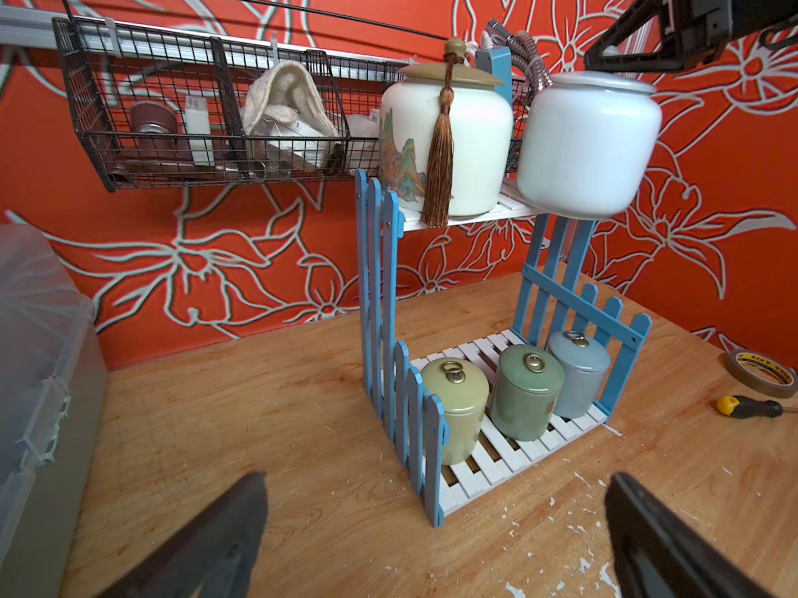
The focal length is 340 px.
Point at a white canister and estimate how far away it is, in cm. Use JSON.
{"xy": [594, 117], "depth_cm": 28.5}
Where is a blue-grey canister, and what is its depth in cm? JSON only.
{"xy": [580, 354], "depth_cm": 43.6}
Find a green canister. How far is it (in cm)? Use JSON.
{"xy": [530, 381], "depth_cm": 39.5}
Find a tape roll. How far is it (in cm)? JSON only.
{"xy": [780, 390], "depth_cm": 56.4}
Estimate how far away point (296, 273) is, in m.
0.601
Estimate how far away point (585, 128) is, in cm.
29.0
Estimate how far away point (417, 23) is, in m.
0.528
